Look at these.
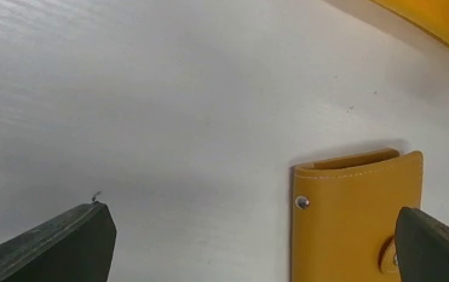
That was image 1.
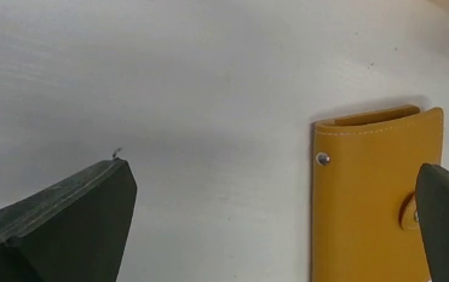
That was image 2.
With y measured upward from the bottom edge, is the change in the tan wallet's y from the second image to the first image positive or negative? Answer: negative
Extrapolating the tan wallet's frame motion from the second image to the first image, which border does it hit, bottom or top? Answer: bottom
